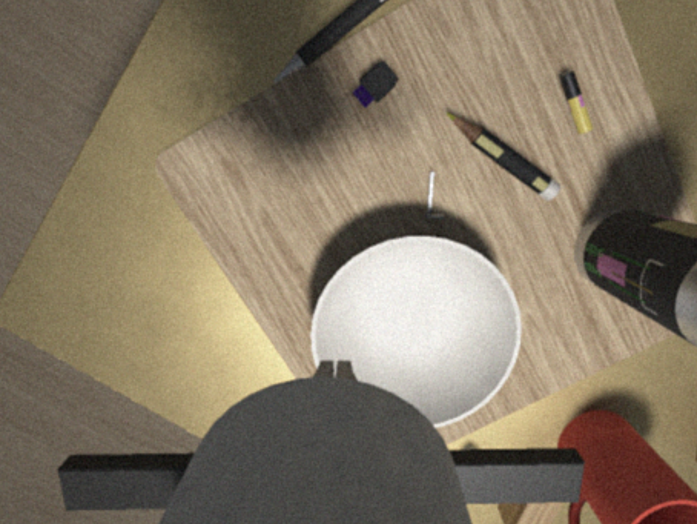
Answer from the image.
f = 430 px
**Between the plug seen at [375, 83] and the bowl seen at [421, 325], which is nearer the lens? Use a full sentence.**
From the camera's viewpoint, the closer of the bowl seen at [421, 325] and the plug seen at [375, 83] is the plug.

**Give the depth of the mug seen at [631, 494] relative to the camera. Use a full sentence.**
From the viewpoint of this photo, the mug seen at [631, 494] is 0.303 meters away.

**Measure the straight-line distance from the marker seen at [507, 159] to the bowl seen at [421, 325]. Use a full sentence.**
The vector from the marker seen at [507, 159] to the bowl seen at [421, 325] has a length of 0.146 meters.

